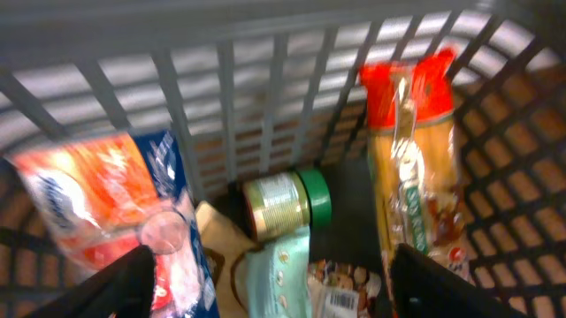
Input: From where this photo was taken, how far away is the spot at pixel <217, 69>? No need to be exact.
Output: 7 inches
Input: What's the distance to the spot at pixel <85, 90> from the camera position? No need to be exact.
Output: 6 inches
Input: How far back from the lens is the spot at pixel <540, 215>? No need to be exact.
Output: 9 inches
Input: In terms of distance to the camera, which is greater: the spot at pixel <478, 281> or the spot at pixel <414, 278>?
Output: the spot at pixel <478, 281>
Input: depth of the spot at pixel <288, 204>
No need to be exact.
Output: 11 inches
